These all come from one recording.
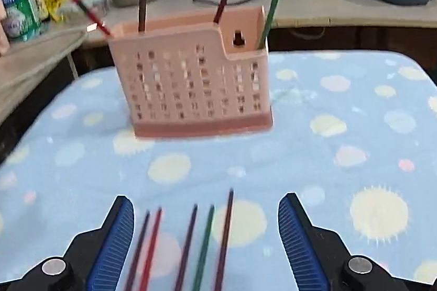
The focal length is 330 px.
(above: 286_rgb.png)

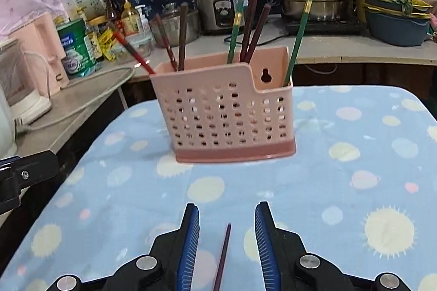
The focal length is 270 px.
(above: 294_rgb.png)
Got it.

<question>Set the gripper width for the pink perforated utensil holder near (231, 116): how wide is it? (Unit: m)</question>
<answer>0.179 meters</answer>
